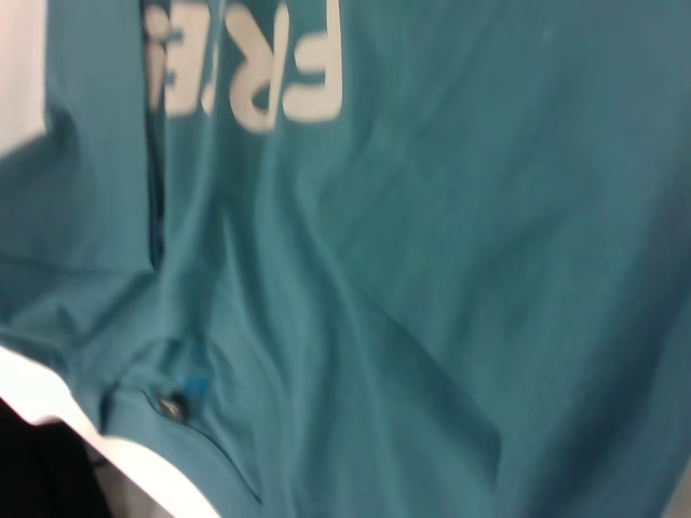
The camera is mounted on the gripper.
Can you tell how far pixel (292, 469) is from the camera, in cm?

28.0 cm.

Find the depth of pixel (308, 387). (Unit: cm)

27.6 cm.

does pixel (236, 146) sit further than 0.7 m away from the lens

No.

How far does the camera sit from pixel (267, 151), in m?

0.298 m.

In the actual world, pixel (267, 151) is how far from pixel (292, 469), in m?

0.141 m.

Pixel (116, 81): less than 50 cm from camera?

Yes.

